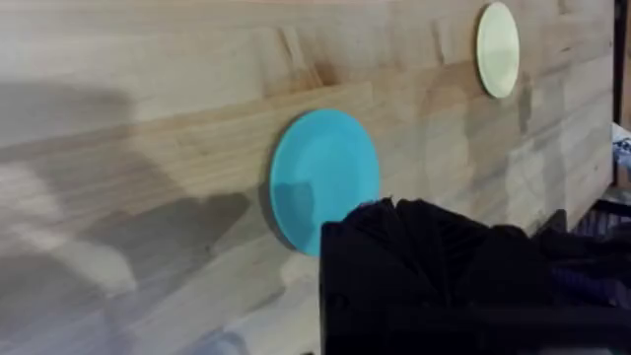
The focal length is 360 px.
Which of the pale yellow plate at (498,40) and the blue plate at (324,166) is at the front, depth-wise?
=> blue plate
